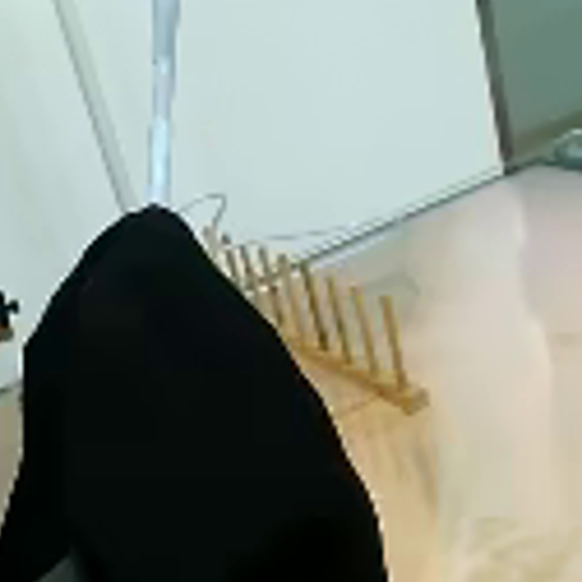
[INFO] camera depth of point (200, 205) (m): 1.28
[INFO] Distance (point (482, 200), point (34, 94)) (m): 0.55
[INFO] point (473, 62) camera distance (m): 1.38
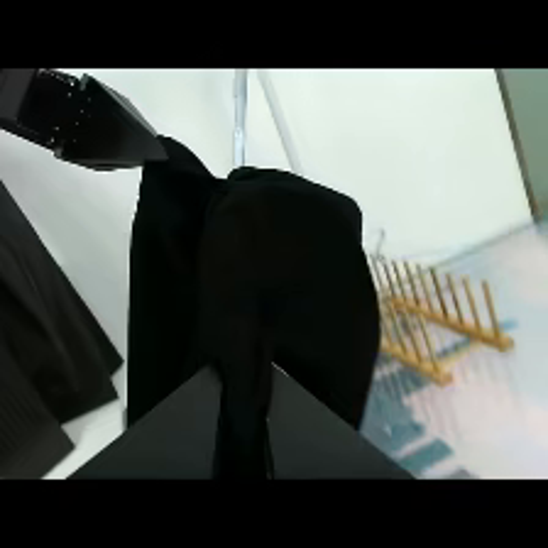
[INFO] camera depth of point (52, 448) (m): 0.96
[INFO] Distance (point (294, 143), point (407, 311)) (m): 0.42
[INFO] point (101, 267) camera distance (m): 1.15
